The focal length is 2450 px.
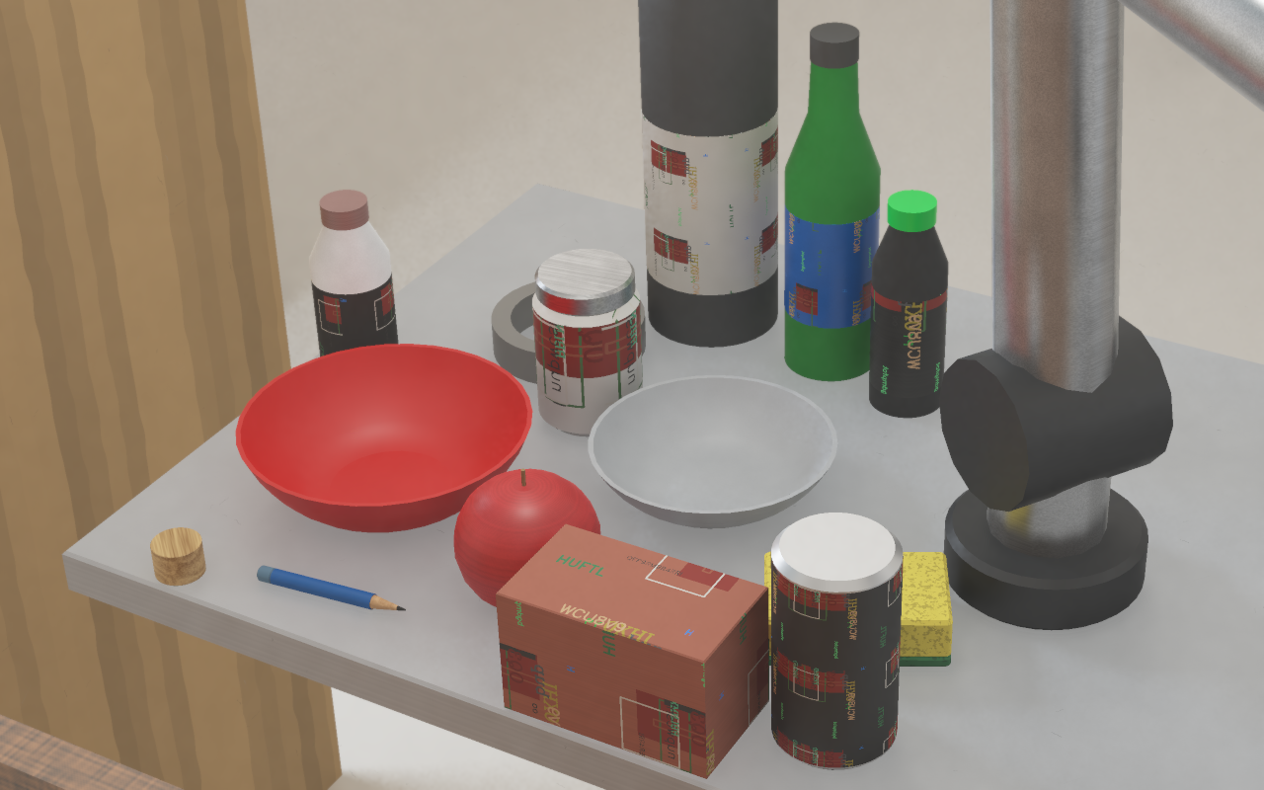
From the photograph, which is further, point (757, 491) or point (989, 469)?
point (757, 491)

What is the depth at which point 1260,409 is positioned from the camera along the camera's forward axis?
1540 millimetres

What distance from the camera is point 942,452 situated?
1.510 meters

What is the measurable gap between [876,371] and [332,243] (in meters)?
0.350

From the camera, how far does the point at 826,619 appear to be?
1.210 m

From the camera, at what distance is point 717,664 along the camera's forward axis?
4.058 ft

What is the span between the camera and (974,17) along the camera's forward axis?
3.764 m

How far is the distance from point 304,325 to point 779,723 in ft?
6.099

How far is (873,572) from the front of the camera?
3.958 feet

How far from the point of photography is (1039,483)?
4.278 feet

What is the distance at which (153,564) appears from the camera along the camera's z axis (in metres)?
1.421

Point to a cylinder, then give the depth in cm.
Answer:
(178, 556), 140.8 cm

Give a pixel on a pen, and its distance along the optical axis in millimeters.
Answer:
(324,589), 1399 millimeters

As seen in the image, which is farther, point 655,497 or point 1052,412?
point 655,497

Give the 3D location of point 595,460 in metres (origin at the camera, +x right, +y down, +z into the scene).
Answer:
(-0.021, 0.039, 1.450)

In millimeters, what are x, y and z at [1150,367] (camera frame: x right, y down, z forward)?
(279, -15, 1320)

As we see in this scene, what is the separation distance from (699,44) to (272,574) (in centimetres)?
41.5

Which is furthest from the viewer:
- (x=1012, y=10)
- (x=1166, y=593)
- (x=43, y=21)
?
(x=43, y=21)

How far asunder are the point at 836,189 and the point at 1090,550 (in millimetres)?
289
